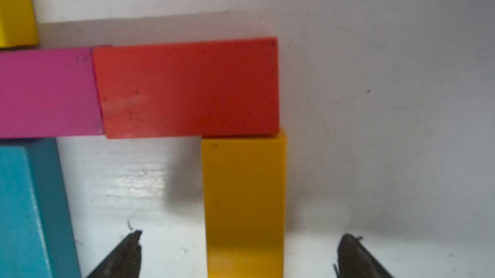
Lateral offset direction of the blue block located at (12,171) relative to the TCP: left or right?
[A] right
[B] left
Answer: B
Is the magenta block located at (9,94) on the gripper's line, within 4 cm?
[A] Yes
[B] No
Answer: B
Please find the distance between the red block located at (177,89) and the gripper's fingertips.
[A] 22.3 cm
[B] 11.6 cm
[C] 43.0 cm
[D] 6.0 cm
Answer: D
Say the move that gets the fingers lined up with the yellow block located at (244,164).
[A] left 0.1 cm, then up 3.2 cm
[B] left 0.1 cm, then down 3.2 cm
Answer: A
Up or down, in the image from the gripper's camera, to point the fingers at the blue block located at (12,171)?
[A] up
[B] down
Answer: A
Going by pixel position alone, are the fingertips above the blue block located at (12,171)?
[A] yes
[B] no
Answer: B
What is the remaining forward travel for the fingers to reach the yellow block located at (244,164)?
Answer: 0.7 cm
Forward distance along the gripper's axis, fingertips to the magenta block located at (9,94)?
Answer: 1.9 cm
